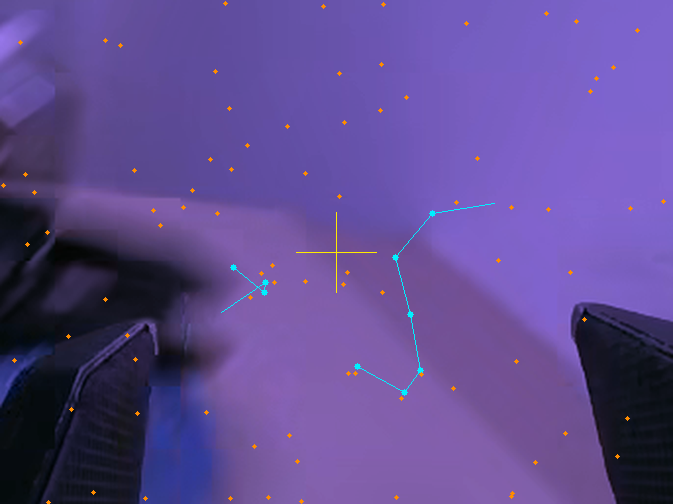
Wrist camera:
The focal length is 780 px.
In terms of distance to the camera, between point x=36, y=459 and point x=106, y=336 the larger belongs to point x=106, y=336.
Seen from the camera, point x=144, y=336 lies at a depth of 98 millimeters.
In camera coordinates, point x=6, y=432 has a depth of 68 millimeters.
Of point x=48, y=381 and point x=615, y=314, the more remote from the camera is point x=615, y=314.
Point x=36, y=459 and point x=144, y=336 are 34 millimeters apart.
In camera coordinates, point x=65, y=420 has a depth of 69 millimeters.
